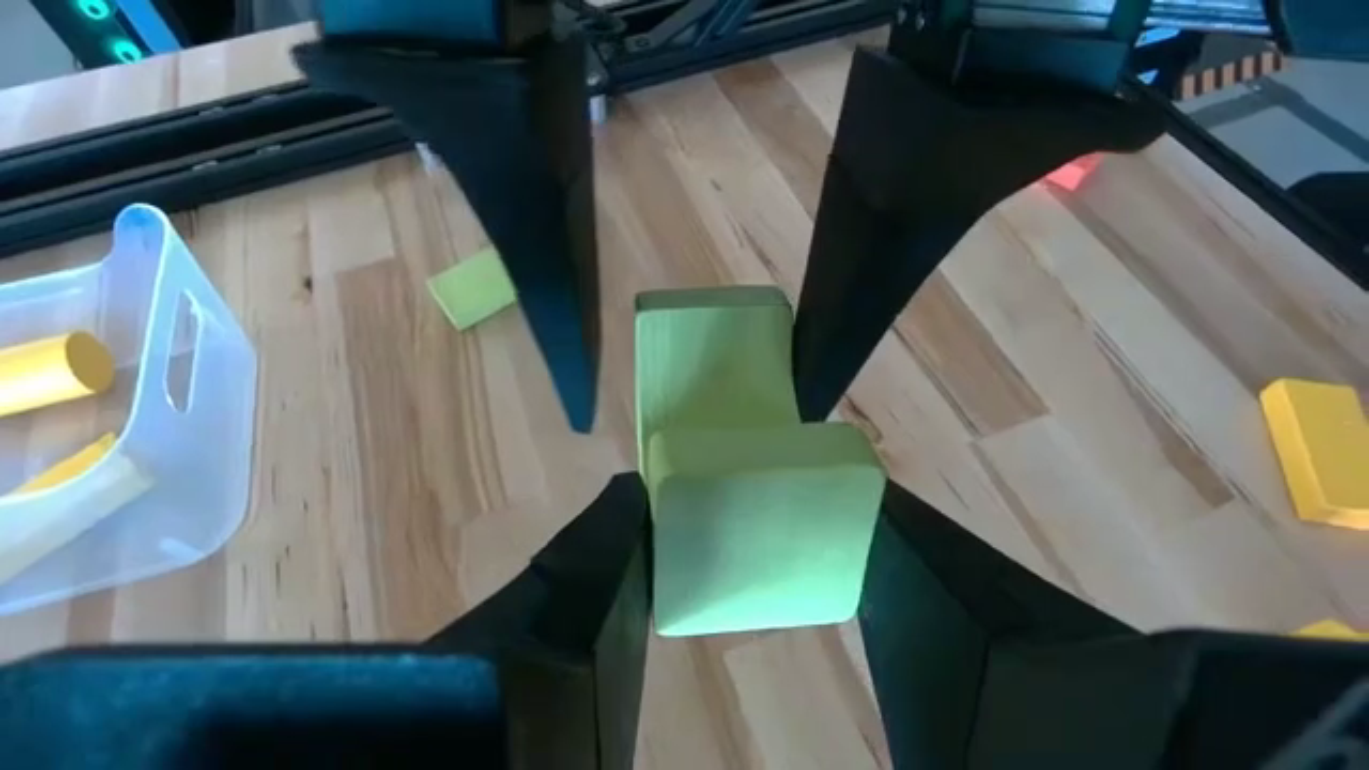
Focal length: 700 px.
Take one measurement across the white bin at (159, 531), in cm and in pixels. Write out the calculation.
Physical span ≈ 15.4 cm
Edges: (128, 208), (128, 580)
Apparent span = 580 − 208 = 372 px
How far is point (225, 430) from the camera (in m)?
0.296
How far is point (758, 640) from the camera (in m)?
0.260
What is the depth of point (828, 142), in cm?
41.5
